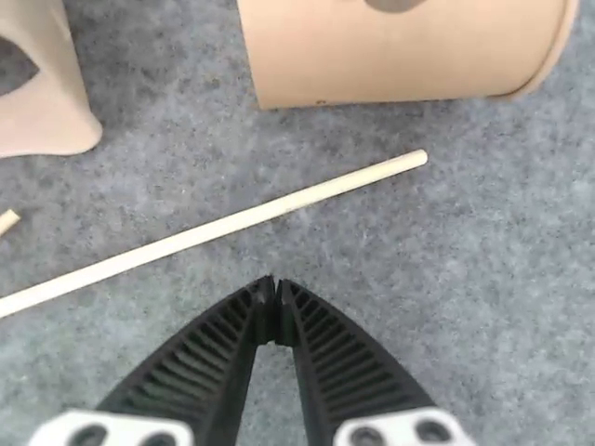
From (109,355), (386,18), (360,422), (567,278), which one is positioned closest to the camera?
(360,422)

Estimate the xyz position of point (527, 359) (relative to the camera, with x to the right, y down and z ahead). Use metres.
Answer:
(0.081, 0.050, 0.154)

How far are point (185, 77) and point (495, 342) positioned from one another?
152 millimetres

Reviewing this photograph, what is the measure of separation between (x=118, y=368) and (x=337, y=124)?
0.116 metres

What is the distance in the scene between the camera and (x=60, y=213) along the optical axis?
0.146m

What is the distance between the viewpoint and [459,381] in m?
0.150

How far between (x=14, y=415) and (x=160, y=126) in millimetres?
107

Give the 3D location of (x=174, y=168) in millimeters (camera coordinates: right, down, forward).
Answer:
(-48, -20, 153)

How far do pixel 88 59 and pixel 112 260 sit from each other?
7.8 cm

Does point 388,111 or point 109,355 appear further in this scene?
point 388,111

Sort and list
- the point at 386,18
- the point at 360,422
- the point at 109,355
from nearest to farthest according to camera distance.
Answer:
the point at 360,422, the point at 386,18, the point at 109,355

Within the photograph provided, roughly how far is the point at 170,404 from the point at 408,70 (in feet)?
0.347

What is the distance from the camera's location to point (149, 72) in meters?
0.159

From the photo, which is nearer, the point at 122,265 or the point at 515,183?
the point at 122,265

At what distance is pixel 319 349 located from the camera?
100 millimetres

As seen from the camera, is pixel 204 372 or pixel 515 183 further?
pixel 515 183

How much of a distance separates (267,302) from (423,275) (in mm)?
64

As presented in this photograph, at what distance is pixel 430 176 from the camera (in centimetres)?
16.3

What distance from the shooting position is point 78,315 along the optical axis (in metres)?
0.140

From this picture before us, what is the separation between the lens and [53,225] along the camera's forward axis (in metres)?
0.145

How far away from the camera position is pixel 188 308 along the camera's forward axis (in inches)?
5.65

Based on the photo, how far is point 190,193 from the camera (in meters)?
0.152

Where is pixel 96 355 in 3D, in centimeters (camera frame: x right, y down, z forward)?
(-6.9, 4.3, 13.8)
